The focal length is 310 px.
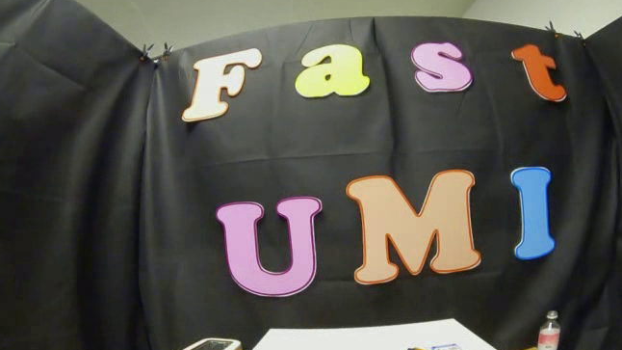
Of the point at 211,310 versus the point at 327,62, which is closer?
the point at 211,310

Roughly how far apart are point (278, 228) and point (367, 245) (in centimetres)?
23.6

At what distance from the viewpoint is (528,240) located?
662 mm

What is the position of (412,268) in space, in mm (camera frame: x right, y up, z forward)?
(252, -258, 698)

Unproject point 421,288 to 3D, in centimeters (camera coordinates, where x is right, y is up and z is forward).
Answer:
(27.6, -31.6, 68.2)

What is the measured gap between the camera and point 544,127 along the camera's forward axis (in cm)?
74.4

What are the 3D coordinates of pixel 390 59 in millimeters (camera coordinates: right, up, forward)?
(245, 426, 900)

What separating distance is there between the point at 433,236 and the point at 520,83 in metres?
0.655

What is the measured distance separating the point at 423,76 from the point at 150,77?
39.56 inches

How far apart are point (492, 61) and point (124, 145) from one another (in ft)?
4.117

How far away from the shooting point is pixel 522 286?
64.0cm

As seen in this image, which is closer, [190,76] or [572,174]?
[572,174]

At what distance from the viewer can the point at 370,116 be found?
847 millimetres

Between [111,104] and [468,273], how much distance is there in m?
1.224

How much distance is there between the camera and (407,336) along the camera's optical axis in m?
0.442

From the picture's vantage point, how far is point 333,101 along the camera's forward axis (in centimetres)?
88.3

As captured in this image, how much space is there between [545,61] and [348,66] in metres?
0.729

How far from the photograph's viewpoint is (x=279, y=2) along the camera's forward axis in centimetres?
170.9

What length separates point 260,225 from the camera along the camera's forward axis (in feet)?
2.631

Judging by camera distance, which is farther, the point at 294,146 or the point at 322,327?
the point at 294,146

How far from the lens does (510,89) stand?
798mm
